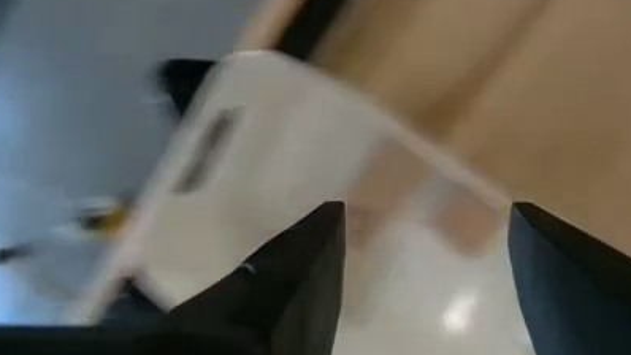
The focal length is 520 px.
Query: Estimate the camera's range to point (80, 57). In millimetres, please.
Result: ~1298 mm.
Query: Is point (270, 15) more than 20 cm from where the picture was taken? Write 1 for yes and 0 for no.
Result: 1
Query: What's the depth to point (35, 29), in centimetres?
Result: ~135.4 cm.
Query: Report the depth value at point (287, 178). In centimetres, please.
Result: ~33.1 cm.
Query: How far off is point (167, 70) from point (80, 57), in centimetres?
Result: ~109.8 cm.
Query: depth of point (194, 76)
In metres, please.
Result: ~0.332 m.
